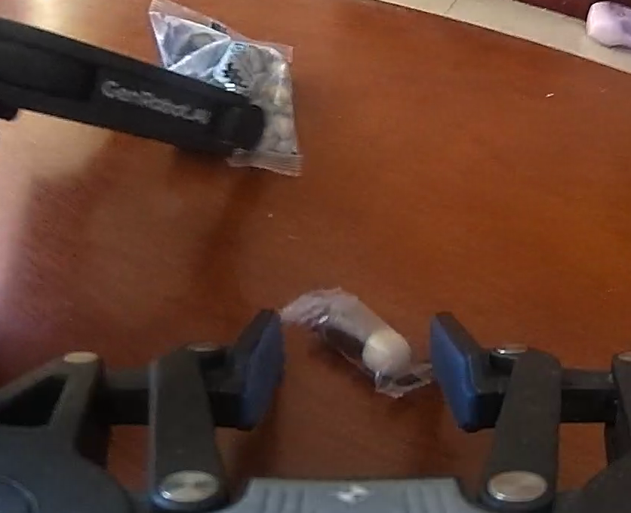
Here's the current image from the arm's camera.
Input: If you measured from the camera, would pixel 433,236 or pixel 124,37 be closer?
Output: pixel 433,236
Input: Say the depth of pixel 427,81. Answer in metres. Roughly is fine.
Output: ~0.29 m
Input: camera to pixel 561,227 distance pls
Answer in metres. Roughly is fine.
Output: ~0.21 m
Input: How far are pixel 33,162 and pixel 427,81 from each other? Answer in metres. Roughly is fine.
Output: ~0.21 m
Input: how far behind pixel 287,366, depth-wise, is pixel 33,162? Answer in metres. Roughly is fine.
Output: ~0.06 m
Input: Guess how far pixel 153,292 is from the lens. Answer in metres. Roughly is fine.
Output: ~0.19 m
Input: Estimate how far pixel 287,366 lies from pixel 153,292 in the physical scene. Answer in metres. Roughly is fine.
Output: ~0.06 m
Input: how far is pixel 561,227 from pixel 124,37 in real life
Answer in metres. Roughly is fine.
Output: ~0.28 m
